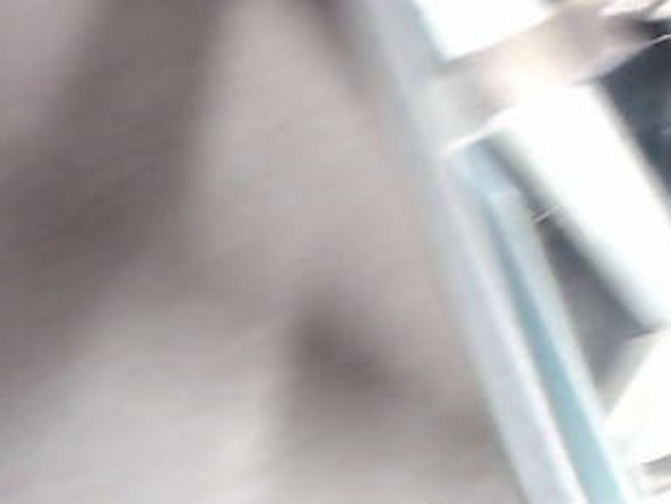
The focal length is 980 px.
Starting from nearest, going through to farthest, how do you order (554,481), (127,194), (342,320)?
(554,481)
(127,194)
(342,320)

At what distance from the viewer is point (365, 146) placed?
25.5 centimetres

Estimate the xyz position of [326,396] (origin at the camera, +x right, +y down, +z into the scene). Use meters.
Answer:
(-0.002, 0.035, 0.240)

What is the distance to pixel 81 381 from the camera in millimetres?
182

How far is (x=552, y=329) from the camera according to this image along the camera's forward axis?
18.6cm

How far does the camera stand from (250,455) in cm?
21.7

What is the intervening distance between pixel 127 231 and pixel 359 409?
86 millimetres

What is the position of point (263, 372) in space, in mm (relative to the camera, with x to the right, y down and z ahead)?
(-16, 27, 222)

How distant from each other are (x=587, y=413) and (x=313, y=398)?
68 mm

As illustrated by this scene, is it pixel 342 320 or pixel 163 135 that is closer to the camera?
pixel 163 135

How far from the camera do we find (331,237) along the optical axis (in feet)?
0.795

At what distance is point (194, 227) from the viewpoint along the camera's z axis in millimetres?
206

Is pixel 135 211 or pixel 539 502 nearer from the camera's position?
pixel 539 502

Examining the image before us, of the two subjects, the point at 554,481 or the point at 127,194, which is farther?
the point at 127,194

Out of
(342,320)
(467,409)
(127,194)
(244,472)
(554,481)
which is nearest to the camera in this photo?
(554,481)

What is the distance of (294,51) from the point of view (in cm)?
23.3

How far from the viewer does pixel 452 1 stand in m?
0.210

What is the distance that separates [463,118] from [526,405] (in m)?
0.067

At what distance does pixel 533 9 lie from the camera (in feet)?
0.718

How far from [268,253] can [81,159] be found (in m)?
0.052

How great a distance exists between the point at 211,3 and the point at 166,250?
53mm

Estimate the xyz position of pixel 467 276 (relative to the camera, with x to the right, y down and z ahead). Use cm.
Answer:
(2.4, 0.4, 17.6)

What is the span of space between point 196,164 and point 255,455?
0.212 feet
